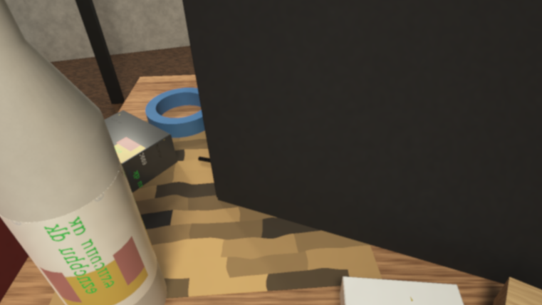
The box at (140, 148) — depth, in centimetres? Its depth is about 42.2 centimeters.
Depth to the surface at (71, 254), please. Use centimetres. Estimated at 21.8 centimeters.
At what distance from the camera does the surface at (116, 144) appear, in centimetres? Maybe 43.0 centimeters.
